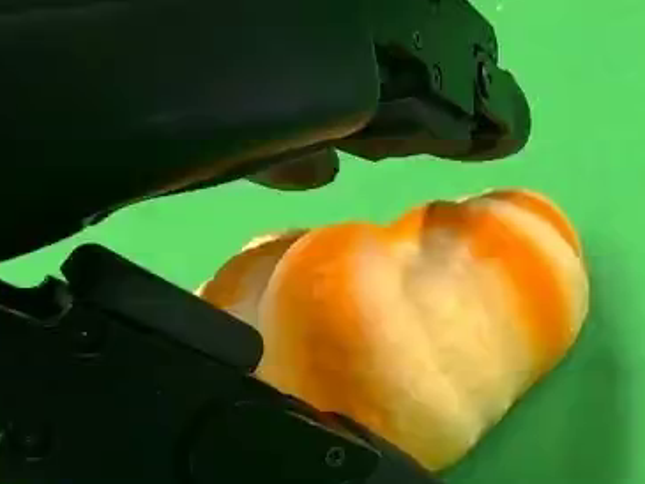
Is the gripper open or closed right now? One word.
Open
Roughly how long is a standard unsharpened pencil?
A standard unsharpened pencil is about 19 cm long.
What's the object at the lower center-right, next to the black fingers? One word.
Bread
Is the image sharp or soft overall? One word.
Soft
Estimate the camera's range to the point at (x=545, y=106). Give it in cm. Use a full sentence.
The depth at the point at (x=545, y=106) is 29.5 centimetres.
